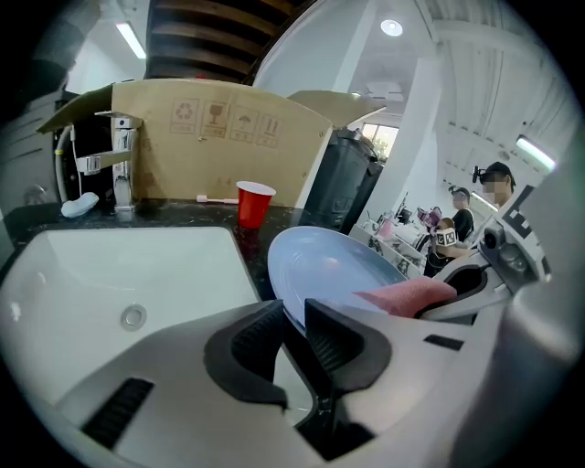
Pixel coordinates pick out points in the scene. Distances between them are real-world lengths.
**Question:** Determine the distance from the spot at <385, 123> to the spot at <367, 280>. A rough figure will do. Tell me briefly.
**Answer:** Close to 559 centimeters.

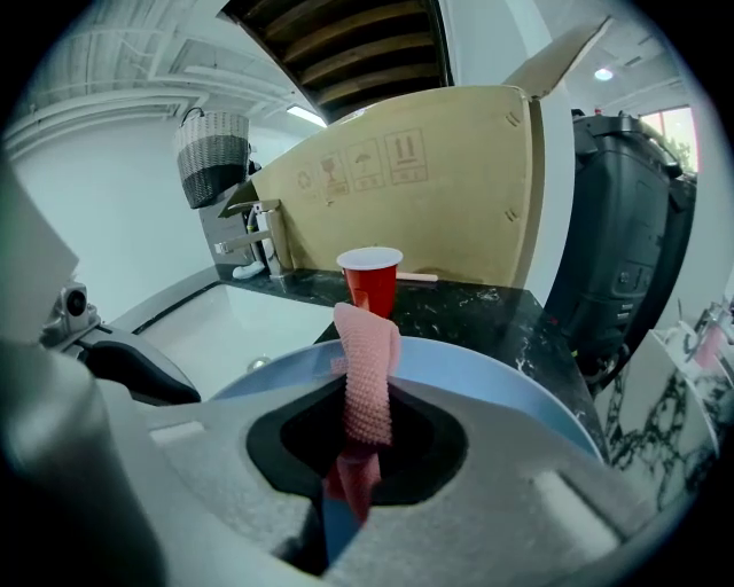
**Question:** Determine the distance from the spot at <243, 313> to the spot at <310, 280>. A rough figure will do. Tell me briefly.
**Answer:** Close to 18 centimeters.

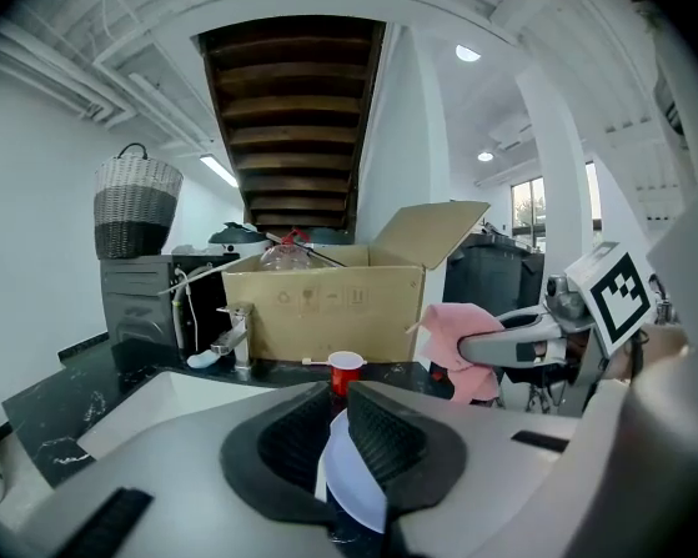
**Question:** Determine the distance from the spot at <175, 336> to the spot at <326, 318>. A rough figure will do. Tell me briefly.
**Answer:** Close to 64 centimeters.

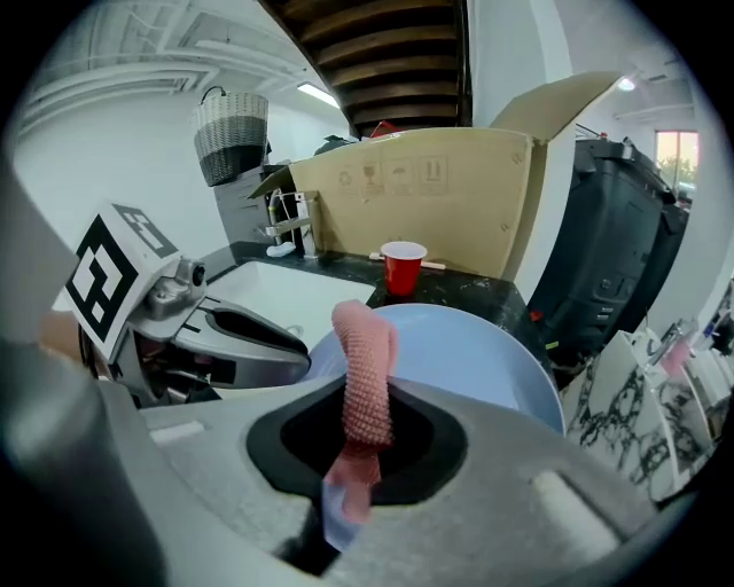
**Question:** Determine the distance from the spot at <400, 150> to the spot at <379, 216>. A rough figure will do. Tell me briefly.
**Answer:** Close to 14 centimeters.

